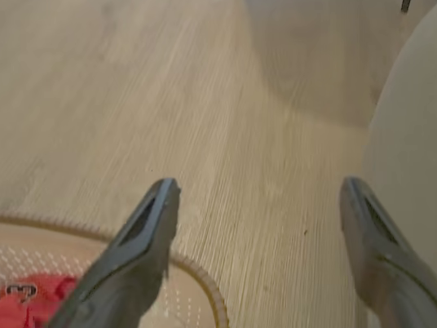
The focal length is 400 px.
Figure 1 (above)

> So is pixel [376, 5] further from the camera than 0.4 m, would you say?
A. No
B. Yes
B. Yes
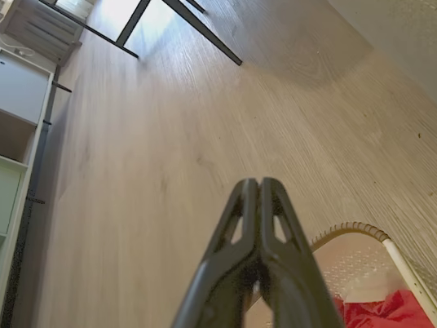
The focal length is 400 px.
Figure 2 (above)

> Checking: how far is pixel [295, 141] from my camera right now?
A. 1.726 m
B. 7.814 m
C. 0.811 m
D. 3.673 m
C. 0.811 m
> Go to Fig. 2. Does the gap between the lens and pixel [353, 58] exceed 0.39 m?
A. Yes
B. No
A. Yes
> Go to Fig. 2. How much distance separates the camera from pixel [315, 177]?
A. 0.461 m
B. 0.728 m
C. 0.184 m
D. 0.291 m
B. 0.728 m
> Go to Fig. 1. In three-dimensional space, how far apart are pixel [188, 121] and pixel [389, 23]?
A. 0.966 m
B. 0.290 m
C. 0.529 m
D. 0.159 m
C. 0.529 m
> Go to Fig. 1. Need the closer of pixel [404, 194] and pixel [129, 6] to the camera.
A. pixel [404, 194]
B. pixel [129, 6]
A. pixel [404, 194]
